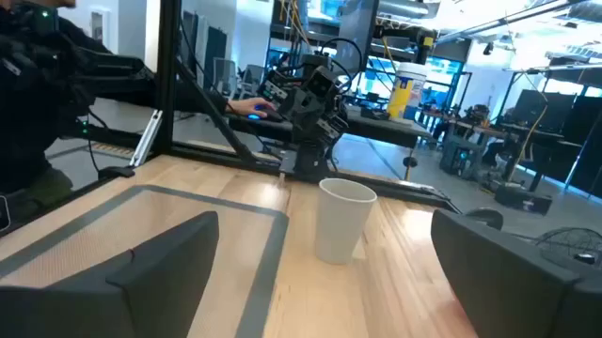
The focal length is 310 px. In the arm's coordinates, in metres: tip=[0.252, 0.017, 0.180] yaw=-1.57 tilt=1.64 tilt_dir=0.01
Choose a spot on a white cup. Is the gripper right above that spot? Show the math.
White cup: pixel (345, 201)
Where the gripper would land: below the picture
Offset right in the picture: about 0.068 m
Offset up in the picture: about 0.269 m
Picture right, in the arm's axes = (cos(yaw), sin(yaw)) = (cos(-1.57), sin(-1.57)) = (0.001, -1.000)
Picture up, in the arm's axes = (-sin(yaw), cos(yaw)) = (1.000, 0.001)
Move = offset right * picture right + offset up * picture up = 0.068 * (0.001, -1.000) + 0.269 * (1.000, 0.001) = (0.269, -0.068) m
New position = tip + move = (0.252, 0.017) + (0.269, -0.068) = (0.521, -0.051) m
Length of the move = sqrt(0.269^2 + (-0.068)^2) = 0.277 m
Lined up (within 0.02 m)? 0.277 >= 0.02, so no
